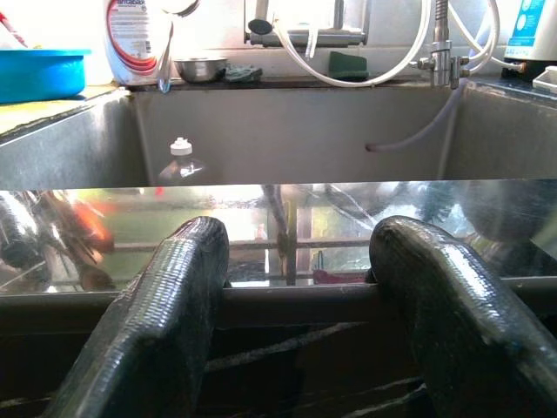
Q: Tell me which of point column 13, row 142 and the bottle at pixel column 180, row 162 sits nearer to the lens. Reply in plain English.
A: It's point column 13, row 142.
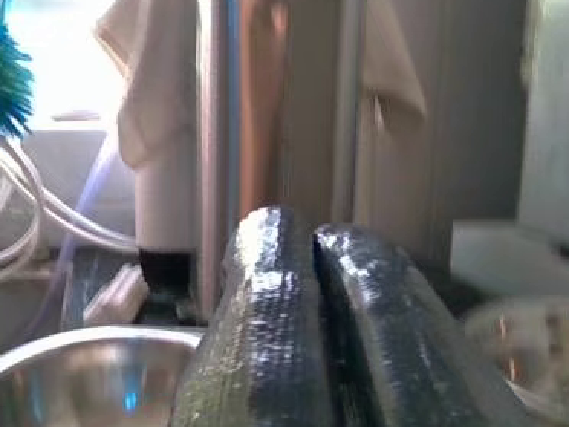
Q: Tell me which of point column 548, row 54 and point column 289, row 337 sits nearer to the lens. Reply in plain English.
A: It's point column 289, row 337.
